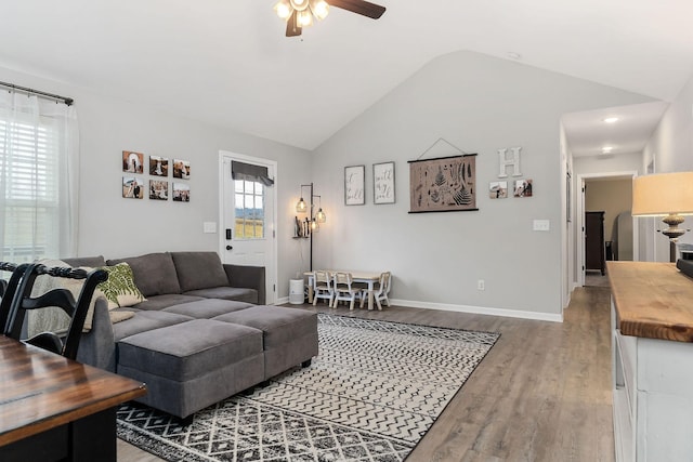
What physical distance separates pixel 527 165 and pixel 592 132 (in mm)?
1413

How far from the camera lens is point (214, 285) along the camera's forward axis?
4465 mm

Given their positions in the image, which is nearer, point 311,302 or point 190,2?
point 190,2

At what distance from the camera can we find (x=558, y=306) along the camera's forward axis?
4652 millimetres

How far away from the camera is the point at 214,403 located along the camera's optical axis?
7.86ft

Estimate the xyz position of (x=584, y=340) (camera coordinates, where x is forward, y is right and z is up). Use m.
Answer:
(3.90, 2.28, -1.05)

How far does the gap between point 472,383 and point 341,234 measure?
12.2 ft

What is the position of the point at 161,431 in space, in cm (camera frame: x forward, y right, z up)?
(220, -100, -109)

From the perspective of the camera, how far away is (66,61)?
3398mm

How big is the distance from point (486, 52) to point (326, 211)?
3137 millimetres

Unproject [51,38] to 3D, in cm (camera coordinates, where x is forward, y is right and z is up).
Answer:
(317, -230, 150)

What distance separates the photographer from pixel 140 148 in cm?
420

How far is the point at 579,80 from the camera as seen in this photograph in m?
4.55

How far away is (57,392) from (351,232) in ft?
17.6

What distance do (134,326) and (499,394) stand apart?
245 centimetres

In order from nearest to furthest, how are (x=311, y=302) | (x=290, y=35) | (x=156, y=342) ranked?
(x=156, y=342) → (x=290, y=35) → (x=311, y=302)

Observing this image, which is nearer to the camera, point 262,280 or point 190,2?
point 190,2

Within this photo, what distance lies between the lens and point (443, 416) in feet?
7.79

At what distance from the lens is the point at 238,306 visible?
134 inches

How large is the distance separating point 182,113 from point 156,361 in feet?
10.4

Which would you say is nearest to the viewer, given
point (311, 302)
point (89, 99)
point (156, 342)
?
point (156, 342)

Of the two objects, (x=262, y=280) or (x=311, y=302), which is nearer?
(x=262, y=280)

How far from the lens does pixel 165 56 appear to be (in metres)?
3.72
